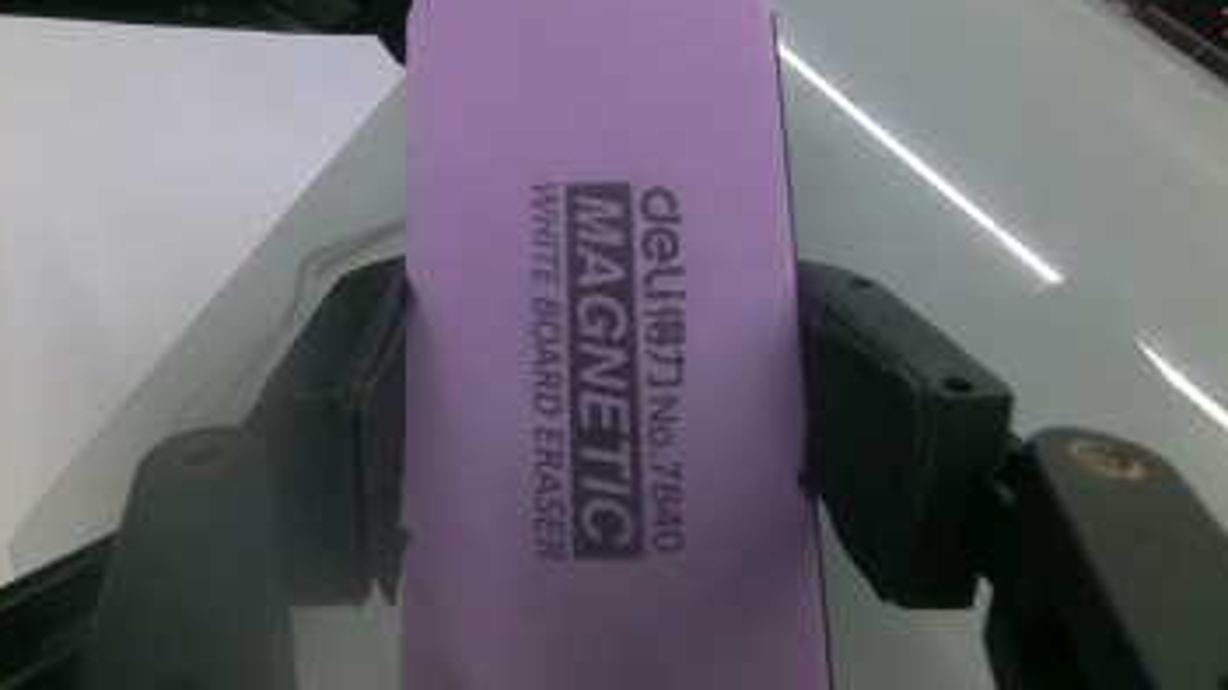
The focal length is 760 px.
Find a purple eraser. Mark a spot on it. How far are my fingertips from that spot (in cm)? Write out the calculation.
Where the fingertips would meet: at (590, 327), depth: about 11.2 cm
Purple eraser: at (610, 565), depth: about 7.9 cm
Ahead = object depth - fingertip depth = 7.9 - 11.2 = -3.3 cm
Right of the fingertips: about -0.1 cm
Down from the fingertips: about 2.2 cm
Distance = sqrt(ahead^2 + right^2 + down^2) = sqrt((-3.3)^2 + (-0.1)^2 + 2.2^2) = 4.0 cm
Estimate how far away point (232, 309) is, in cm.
20.1
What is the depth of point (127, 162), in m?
0.371
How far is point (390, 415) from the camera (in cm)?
7.6
